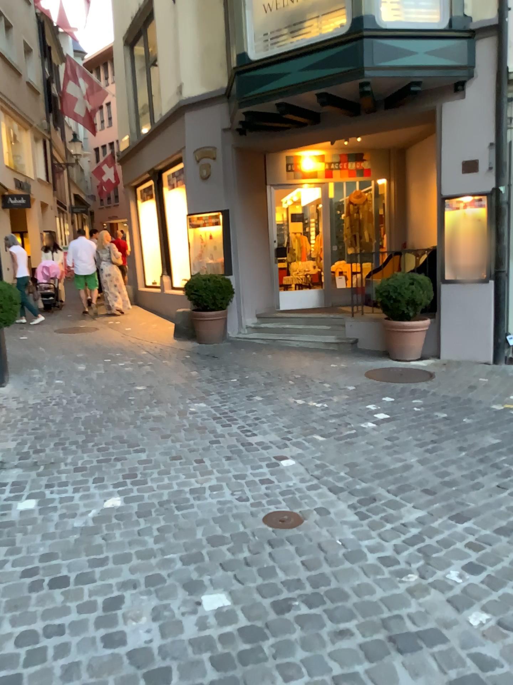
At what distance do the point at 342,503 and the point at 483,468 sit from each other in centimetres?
101

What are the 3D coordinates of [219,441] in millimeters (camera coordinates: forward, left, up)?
(4051, 260, -762)

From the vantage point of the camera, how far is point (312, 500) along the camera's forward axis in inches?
121

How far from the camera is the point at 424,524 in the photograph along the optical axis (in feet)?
9.06

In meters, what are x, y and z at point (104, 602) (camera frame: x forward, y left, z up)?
(2.19, 0.59, -1.03)

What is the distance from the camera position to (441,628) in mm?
1993

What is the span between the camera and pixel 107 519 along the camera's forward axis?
2875mm

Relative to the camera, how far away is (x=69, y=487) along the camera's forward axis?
3.28m

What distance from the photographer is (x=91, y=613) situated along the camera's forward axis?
2.12 meters

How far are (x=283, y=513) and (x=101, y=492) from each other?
1.05m

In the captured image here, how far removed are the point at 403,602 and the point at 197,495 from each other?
1.36m

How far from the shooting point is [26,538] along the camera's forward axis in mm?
2689

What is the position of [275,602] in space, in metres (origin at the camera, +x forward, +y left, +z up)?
(2.17, -0.08, -1.02)

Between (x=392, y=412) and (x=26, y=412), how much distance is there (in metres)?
3.09

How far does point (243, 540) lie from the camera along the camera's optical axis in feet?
8.72

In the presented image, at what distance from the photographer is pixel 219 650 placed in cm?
191
